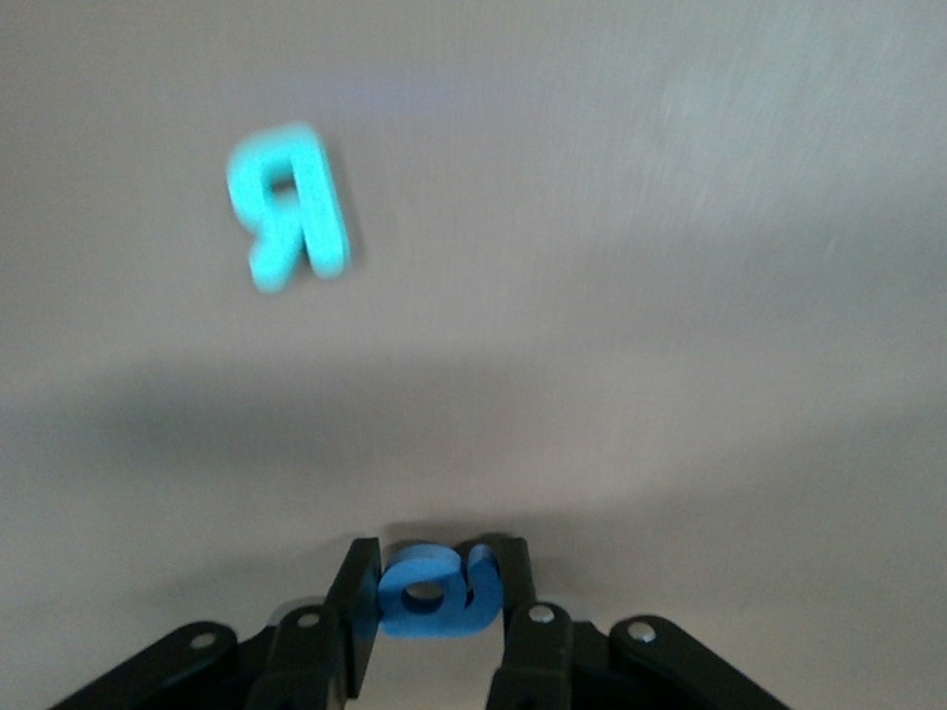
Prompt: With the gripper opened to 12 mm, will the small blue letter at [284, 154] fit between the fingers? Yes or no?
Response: no

